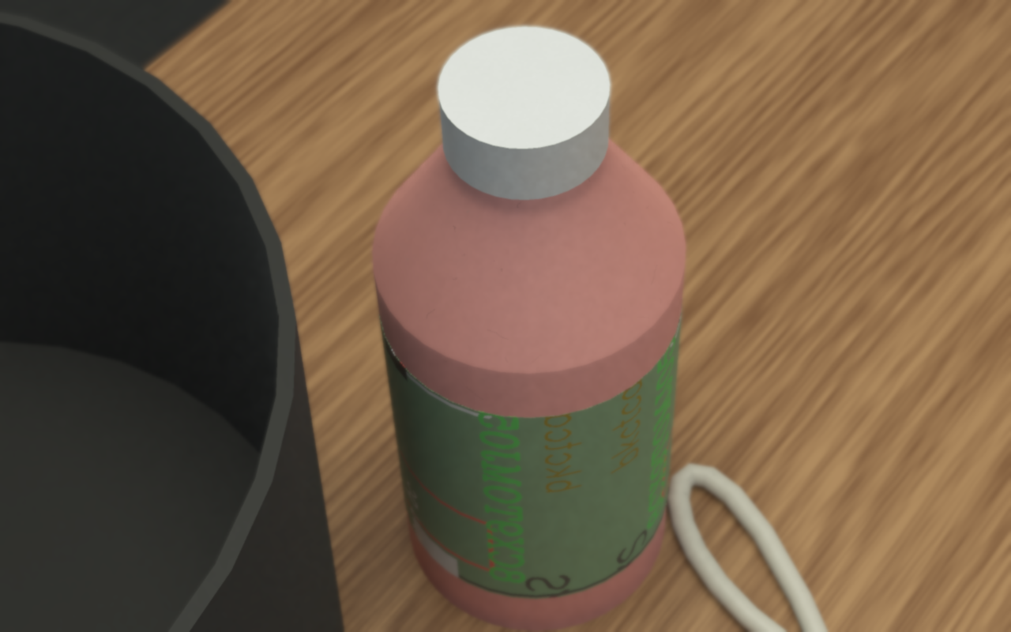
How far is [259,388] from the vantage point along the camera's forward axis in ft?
1.308

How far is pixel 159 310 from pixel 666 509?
12.9 centimetres

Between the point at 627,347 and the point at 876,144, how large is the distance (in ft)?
0.622

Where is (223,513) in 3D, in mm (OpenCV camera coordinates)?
(-67, 47, 420)

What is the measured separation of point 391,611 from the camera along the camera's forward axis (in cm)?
40.8

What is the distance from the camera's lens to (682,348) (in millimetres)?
451

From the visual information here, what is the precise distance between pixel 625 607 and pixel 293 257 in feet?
0.444

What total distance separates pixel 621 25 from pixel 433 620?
0.202 m

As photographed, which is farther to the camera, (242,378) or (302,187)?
(302,187)

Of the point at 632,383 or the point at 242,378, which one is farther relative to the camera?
the point at 242,378

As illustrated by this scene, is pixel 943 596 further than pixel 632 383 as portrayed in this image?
Yes

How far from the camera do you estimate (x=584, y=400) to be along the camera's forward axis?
33.5 cm

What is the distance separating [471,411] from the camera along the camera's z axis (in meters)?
0.339

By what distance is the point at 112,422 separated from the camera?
1.435 feet

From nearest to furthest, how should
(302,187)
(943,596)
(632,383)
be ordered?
(632,383) < (943,596) < (302,187)

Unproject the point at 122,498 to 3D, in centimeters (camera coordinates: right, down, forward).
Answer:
(-9.1, 4.3, 42.4)

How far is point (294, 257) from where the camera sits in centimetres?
47.4

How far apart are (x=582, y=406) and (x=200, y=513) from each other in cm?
12.4

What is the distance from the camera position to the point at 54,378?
44.6 cm

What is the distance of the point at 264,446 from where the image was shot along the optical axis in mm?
298

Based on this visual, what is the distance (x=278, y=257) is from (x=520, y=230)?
4.5 centimetres

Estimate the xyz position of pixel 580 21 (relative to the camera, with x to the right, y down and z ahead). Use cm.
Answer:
(2.2, -8.7, 52.7)

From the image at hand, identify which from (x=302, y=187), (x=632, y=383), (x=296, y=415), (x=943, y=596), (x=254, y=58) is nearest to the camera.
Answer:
(x=296, y=415)
